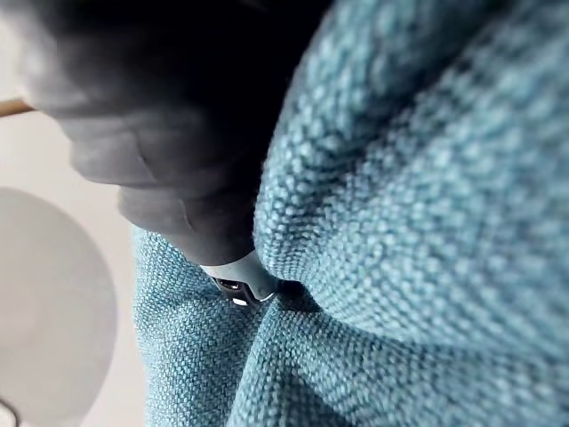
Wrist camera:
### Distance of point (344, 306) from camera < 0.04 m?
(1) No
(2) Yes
(1) No

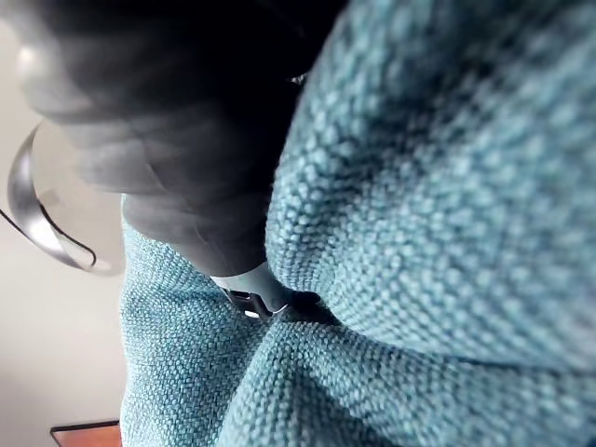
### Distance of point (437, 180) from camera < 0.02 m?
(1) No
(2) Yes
(1) No

